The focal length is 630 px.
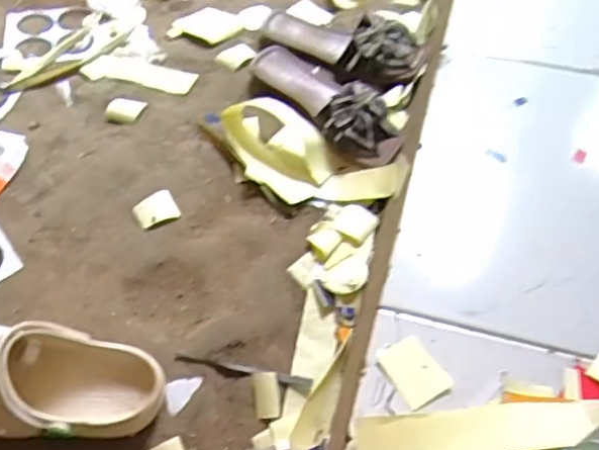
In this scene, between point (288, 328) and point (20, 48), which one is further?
point (20, 48)

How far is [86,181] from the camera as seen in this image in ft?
2.64

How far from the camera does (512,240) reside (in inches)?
24.79

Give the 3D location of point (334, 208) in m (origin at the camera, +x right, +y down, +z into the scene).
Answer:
(0.044, -0.020, 0.785)

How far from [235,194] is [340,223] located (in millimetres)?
139

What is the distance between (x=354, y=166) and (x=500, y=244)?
245 millimetres

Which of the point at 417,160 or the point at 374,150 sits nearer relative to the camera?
the point at 417,160

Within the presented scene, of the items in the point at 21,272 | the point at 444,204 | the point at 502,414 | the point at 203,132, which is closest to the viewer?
the point at 502,414

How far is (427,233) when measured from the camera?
2.109ft

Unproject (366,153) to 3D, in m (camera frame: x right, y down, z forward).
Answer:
(0.088, -0.094, 0.824)

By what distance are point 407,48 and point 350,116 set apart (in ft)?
0.60

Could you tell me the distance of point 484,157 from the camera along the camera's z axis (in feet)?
2.31

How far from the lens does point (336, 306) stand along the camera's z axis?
70.7 centimetres

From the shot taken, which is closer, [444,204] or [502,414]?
[502,414]

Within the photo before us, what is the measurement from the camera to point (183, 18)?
0.97m

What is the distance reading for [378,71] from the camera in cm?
87.6

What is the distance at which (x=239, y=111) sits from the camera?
82.4cm

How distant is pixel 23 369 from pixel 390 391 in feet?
1.27

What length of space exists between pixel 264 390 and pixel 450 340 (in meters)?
0.20

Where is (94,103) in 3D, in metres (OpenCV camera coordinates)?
(-0.283, -0.168, 0.877)

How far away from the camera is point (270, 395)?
654 millimetres

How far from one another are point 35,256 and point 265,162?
0.988 ft

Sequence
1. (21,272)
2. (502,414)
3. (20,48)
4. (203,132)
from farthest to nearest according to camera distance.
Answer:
(20,48) > (203,132) > (21,272) > (502,414)
